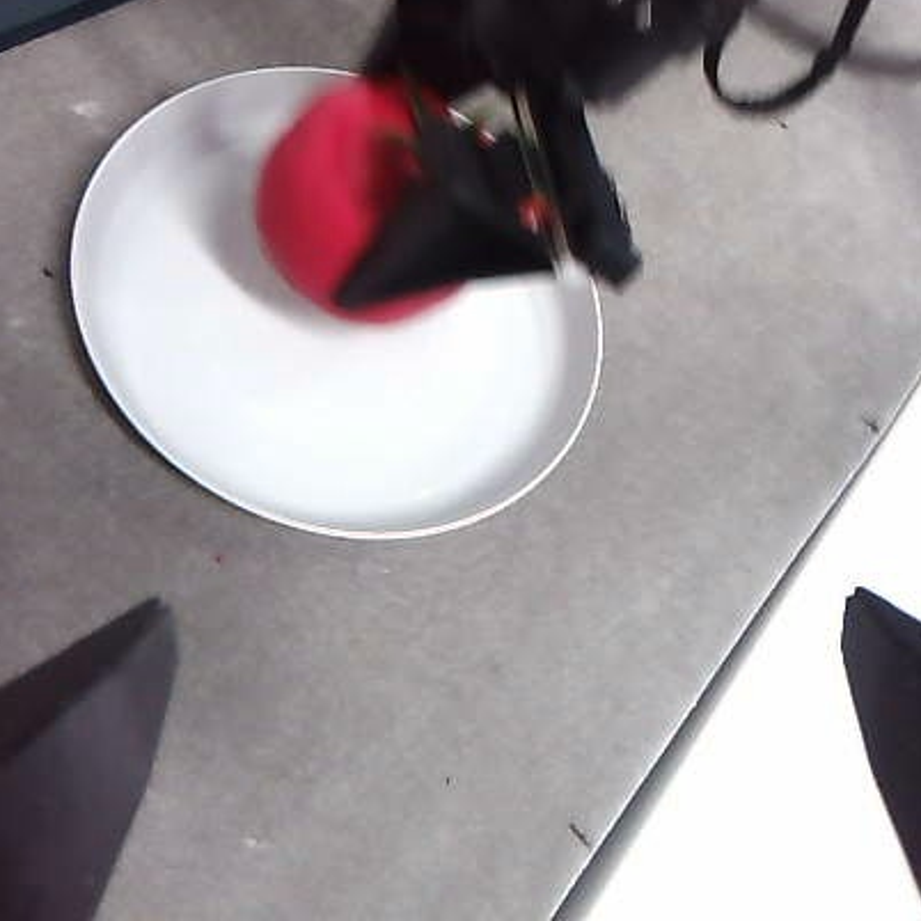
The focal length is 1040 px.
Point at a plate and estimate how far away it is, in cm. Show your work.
Location: (328, 427)
Edge pixels: (115, 147), (524, 493)
Span in the image = √((524 - 115)² + (493 - 147)²) = 536 px
Actual span ≈ 18.2 cm
Distance from the camera = focal length × actual span / span in the image = 1040 × 18.2 / 536 = 35.3 cm
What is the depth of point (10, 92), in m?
0.36
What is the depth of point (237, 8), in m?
0.42
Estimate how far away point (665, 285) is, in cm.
44.4
